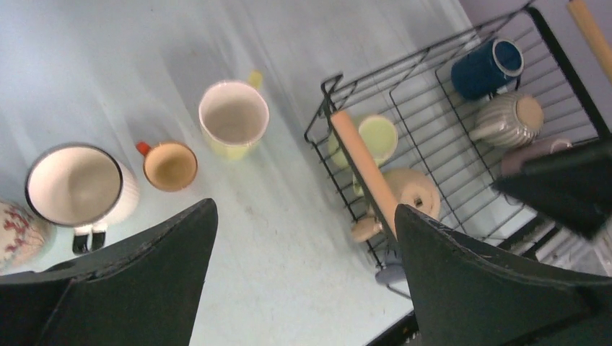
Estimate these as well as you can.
- Quick one, camera's view: which side of the pale yellow-green mug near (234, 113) is closer to the gripper, left or right?
- right
- Which side of the pale yellow-green mug, right or left as the camera sees it, would you poke so that it slides closer to the wooden handle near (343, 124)?
- left
